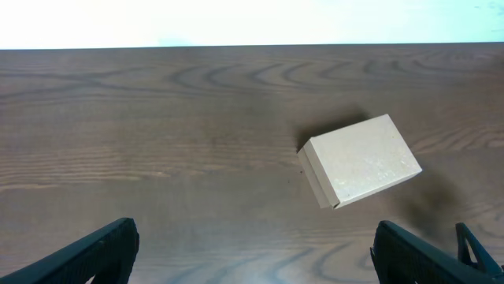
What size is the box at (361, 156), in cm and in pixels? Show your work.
Real size ≈ 21.4 cm
Edge pixels: (308, 179), (403, 140)
Size in the image = √((403 - 308)² + (179 - 140)²) = 103 px
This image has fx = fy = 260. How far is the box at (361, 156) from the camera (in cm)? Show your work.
Distance from the camera = focal length · real size / size in the image = 260 · 21.4 / 103 = 54.0 cm
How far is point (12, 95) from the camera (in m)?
0.59
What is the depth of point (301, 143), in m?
0.62
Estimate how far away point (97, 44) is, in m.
0.65
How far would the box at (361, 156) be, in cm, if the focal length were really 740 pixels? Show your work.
Distance from the camera = focal length · real size / size in the image = 740 · 21.4 / 103 = 153.7 cm
